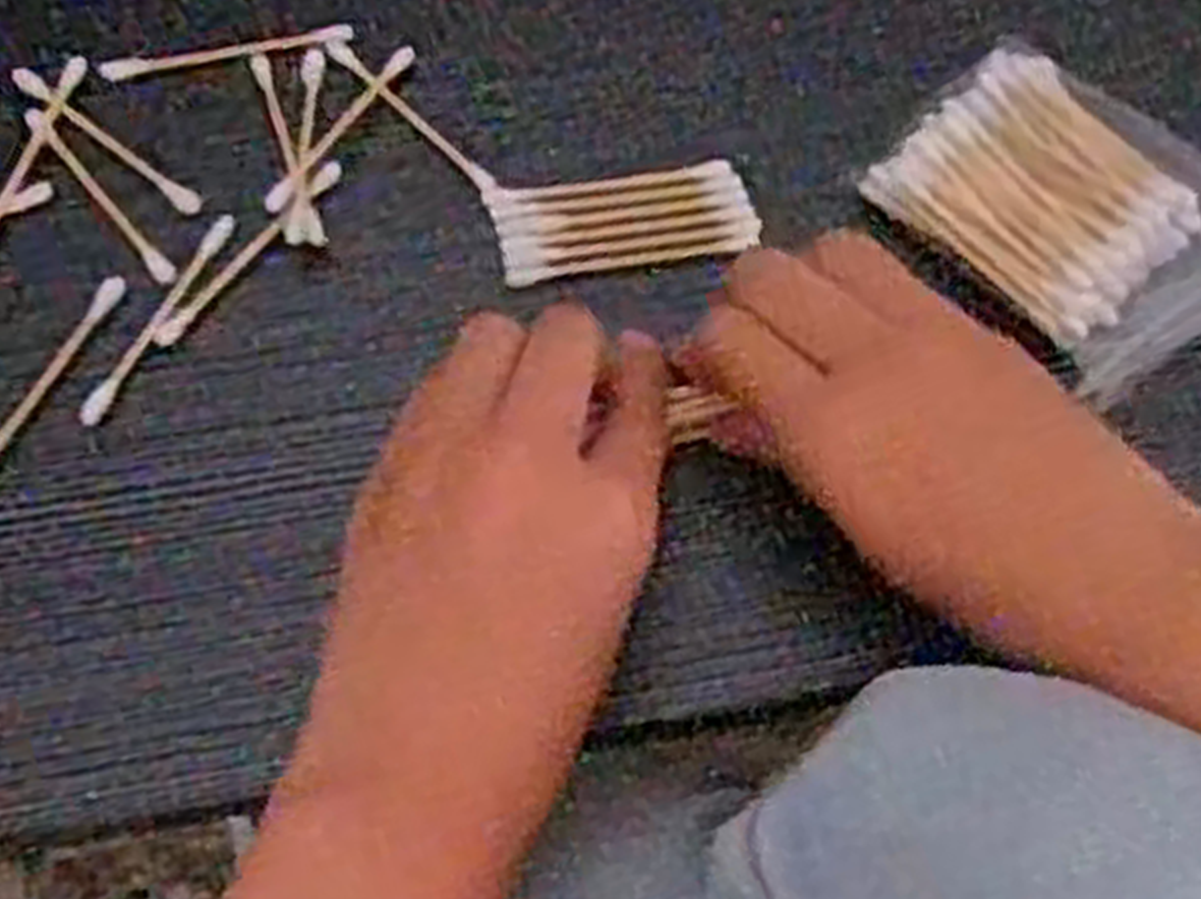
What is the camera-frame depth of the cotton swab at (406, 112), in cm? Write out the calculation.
Opposite edges: (328, 41), (491, 192)
Real span parallel to the image plane ≈ 6.3 cm
Span in the image = √((491 - 328)² + (192 - 41)²) = 222 px
Focal length ≈ 1540 px
Depth = focal length · real span / span in the image = 1540 · 6.3 / 222 = 43.7 cm
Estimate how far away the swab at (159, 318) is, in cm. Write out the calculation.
Opposite edges: (229, 215), (82, 427)
Real span parallel to the image plane ≈ 6.7 cm
Span in the image = √((229 - 82)² + (427 - 215)²) = 258 px
Depth = focal length · real span / span in the image = 1540 · 6.7 / 258 = 40.0 cm
